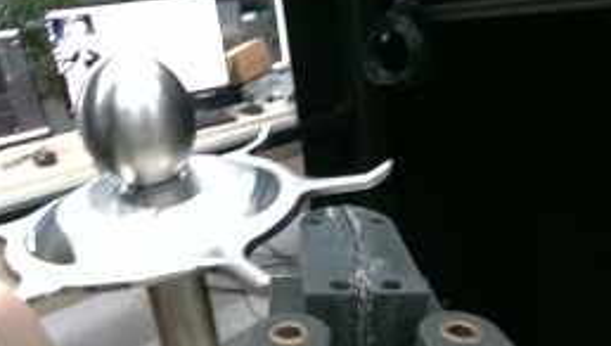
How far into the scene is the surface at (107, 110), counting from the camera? ~0.13m
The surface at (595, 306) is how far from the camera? ~1.19m
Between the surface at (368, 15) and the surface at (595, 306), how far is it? ~0.91m
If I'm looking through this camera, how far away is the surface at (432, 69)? ~1.37m
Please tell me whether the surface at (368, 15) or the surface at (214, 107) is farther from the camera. The surface at (214, 107)
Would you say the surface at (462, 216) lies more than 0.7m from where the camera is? Yes
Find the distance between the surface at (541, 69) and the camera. ~1.17m
